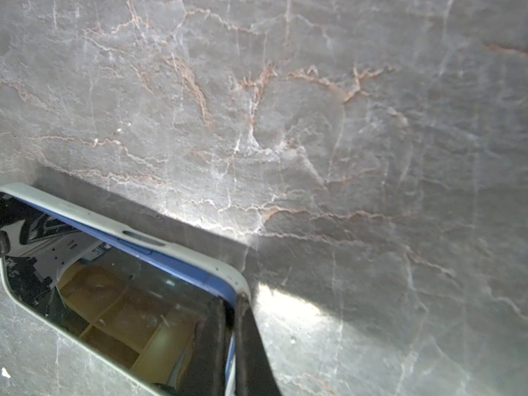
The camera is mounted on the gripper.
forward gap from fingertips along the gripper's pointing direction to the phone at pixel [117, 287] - 1.4 in
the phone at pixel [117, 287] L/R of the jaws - left
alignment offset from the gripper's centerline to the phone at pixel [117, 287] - 2.3 in left, 1.1 in down
